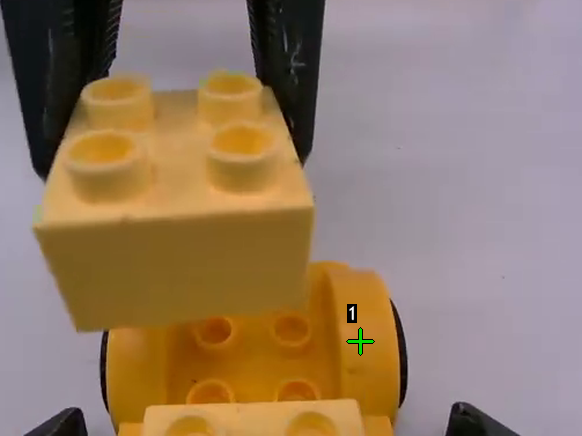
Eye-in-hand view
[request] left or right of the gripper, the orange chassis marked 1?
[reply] right
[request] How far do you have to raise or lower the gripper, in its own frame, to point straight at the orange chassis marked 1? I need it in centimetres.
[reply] up 2.3
